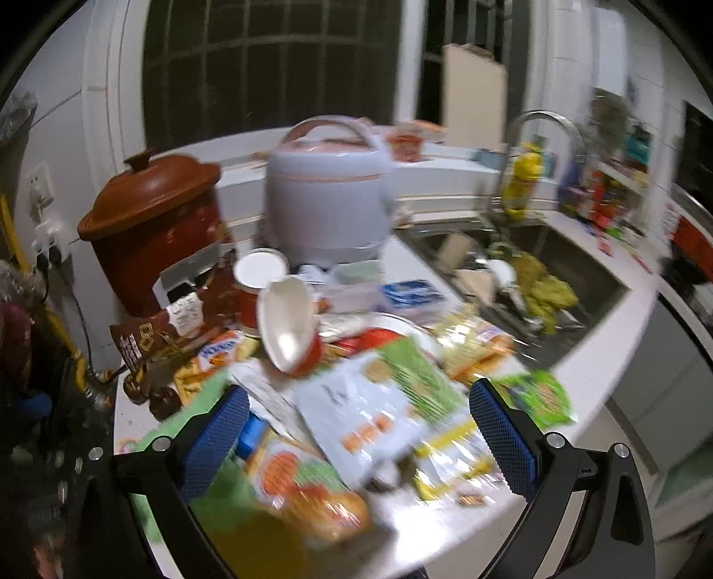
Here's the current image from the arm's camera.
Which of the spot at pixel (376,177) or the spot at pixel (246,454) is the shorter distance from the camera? the spot at pixel (246,454)
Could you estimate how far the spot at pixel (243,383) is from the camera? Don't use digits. two hundred thirteen millimetres
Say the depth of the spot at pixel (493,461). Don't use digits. two hundred thirteen millimetres
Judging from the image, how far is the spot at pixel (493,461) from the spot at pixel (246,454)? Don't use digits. two hundred thirty-one millimetres
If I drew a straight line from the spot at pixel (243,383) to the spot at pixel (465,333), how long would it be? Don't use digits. two hundred thirty-five millimetres
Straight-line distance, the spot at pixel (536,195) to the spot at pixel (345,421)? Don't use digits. one thousand forty-six millimetres
